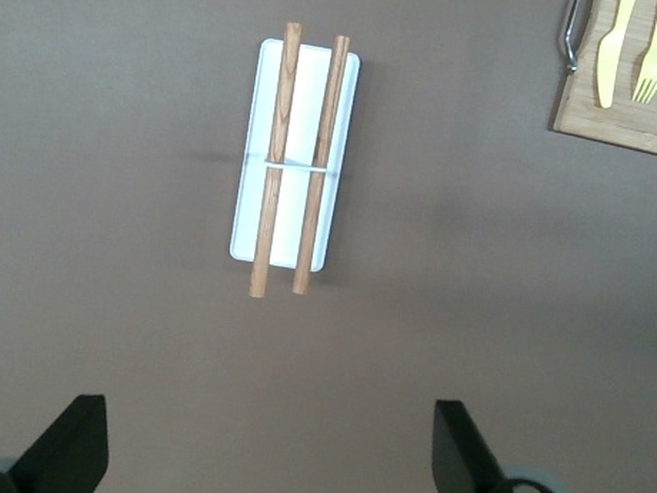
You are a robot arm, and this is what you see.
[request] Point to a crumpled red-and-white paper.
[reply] I don't see any crumpled red-and-white paper in this image.
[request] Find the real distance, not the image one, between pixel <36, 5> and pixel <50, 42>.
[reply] 4cm
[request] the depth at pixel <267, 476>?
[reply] 69cm
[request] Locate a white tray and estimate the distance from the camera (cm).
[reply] <302, 119>, 55cm
